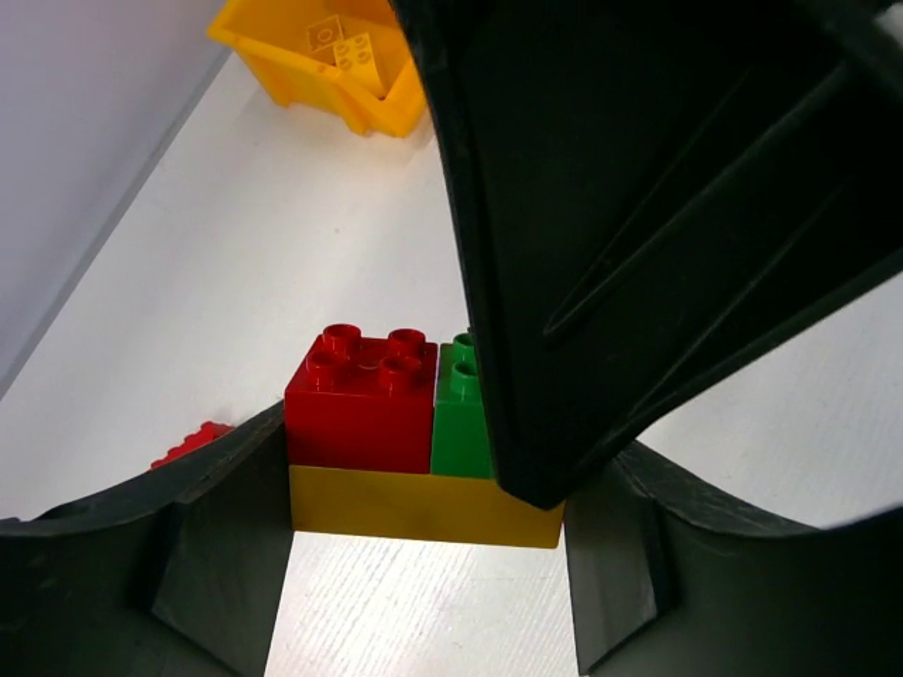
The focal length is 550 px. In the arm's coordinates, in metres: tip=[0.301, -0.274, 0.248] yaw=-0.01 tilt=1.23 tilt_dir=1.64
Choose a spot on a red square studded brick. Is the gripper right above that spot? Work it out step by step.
Red square studded brick: at (360, 397)
Spot straight below the gripper: (425, 409)
Gap right in the image: about -0.005 m
Gap up in the image: about -0.005 m (measured parallel to the ground, though from here the point appears above the landing spot)
Image right, in the arm's axes = (cos(yaw), sin(yaw)) = (cos(-0.01), sin(-0.01)) = (1.000, -0.010)
Image up, in the arm's axes = (-sin(yaw), cos(yaw)) = (0.010, 1.000)
Move = gap right * image right + gap up * image up = -0.005 * (1.000, -0.010) + (-0.005) * (0.010, 1.000) = (-0.005, -0.005) m
Goal = tip + move = (0.301, -0.274) + (-0.005, -0.005) = (0.296, -0.279) m
Length of the move = sqrt((-0.005)^2 + (-0.005)^2) = 0.007 m
Lined up (within 0.02 m)? 0.007 < 0.02, so yes
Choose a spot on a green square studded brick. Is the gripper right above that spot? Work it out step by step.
Green square studded brick: at (459, 415)
Spot straight below the gripper: (425, 409)
Gap right in the image: about 0.016 m
Gap up in the image: about -0.009 m
Image right, in the arm's axes = (cos(yaw), sin(yaw)) = (cos(-0.01), sin(-0.01)) = (1.000, -0.010)
Image up, in the arm's axes = (-sin(yaw), cos(yaw)) = (0.010, 1.000)
Move = gap right * image right + gap up * image up = 0.016 * (1.000, -0.010) + (-0.009) * (0.010, 1.000) = (0.016, -0.009) m
Goal = tip + move = (0.301, -0.274) + (0.016, -0.009) = (0.317, -0.283) m
Length of the move = sqrt(0.016^2 + (-0.009)^2) = 0.018 m
Lined up (within 0.02 m)? 0.018 < 0.02, so yes
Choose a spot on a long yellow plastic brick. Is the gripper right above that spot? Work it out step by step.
Long yellow plastic brick: at (425, 505)
Spot straight below the gripper: (425, 409)
Gap right in the image: about 0.004 m
Gap up in the image: about -0.026 m
Image right, in the arm's axes = (cos(yaw), sin(yaw)) = (cos(-0.01), sin(-0.01)) = (1.000, -0.010)
Image up, in the arm's axes = (-sin(yaw), cos(yaw)) = (0.010, 1.000)
Move = gap right * image right + gap up * image up = 0.004 * (1.000, -0.010) + (-0.026) * (0.010, 1.000) = (0.004, -0.026) m
Goal = tip + move = (0.301, -0.274) + (0.004, -0.026) = (0.305, -0.300) m
Length of the move = sqrt(0.004^2 + (-0.026)^2) = 0.026 m
Lined up (within 0.02 m)? 0.026 >= 0.02, so no
